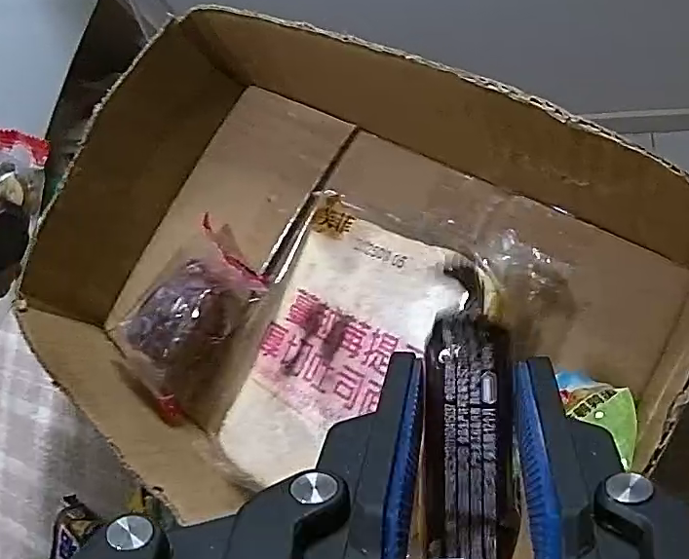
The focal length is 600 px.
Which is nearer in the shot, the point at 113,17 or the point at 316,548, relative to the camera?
the point at 316,548

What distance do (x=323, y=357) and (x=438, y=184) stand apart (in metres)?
0.090

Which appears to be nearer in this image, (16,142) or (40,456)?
(16,142)

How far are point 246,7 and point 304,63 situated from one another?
0.583 meters

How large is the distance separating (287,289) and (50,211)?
0.130 meters

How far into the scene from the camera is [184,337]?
0.794ft

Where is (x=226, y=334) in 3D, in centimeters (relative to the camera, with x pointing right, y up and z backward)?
(-4.9, -2.3, -24.5)

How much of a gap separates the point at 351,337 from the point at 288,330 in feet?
0.094

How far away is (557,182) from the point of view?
0.658ft

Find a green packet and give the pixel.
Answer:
[605,408]

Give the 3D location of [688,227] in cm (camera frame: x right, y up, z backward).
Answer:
(10.7, 1.5, -16.6)

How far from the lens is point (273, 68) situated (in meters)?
0.268

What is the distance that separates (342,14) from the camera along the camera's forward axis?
0.740m

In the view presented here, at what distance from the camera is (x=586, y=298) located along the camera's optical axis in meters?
0.204

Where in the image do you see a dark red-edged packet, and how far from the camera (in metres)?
[186, 316], 0.243 metres

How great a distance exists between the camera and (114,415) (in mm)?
228

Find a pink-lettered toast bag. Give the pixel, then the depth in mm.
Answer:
(341, 345), 202 mm

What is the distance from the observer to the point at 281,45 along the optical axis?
242 mm

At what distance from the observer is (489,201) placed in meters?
0.232

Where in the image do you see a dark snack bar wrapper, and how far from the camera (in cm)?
(468, 464), 11.1 cm

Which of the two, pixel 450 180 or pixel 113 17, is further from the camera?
pixel 113 17
